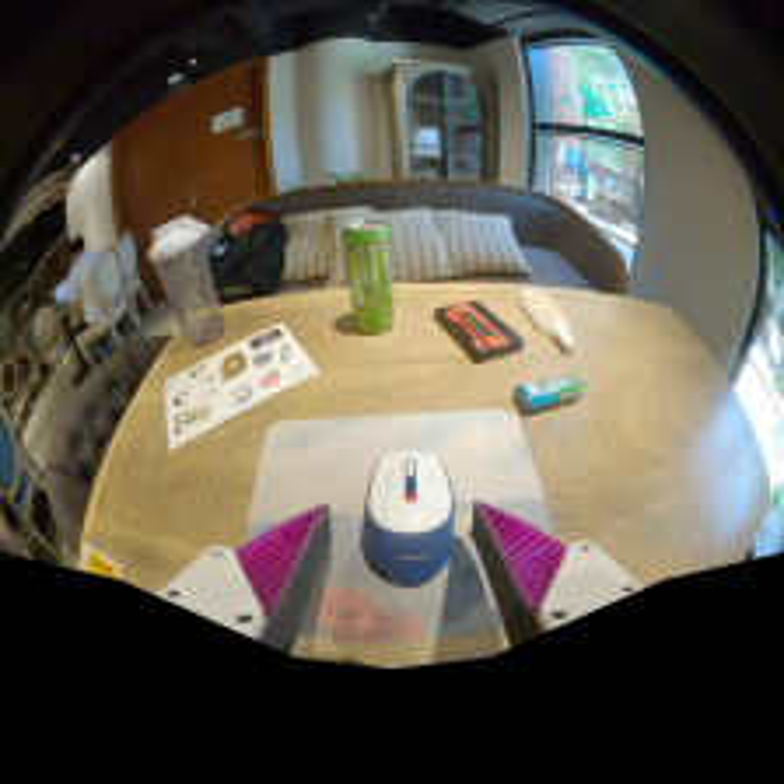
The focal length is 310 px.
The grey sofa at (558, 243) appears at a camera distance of 46.9 in.
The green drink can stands 5.9 in high.
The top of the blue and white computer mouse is 1.9 in above the table.
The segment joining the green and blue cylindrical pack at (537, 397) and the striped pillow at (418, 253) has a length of 36.7 in.
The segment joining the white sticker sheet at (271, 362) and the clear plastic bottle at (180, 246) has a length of 8.9 in.
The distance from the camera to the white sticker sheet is 15.4 in.
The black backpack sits 42.0 in from the camera.
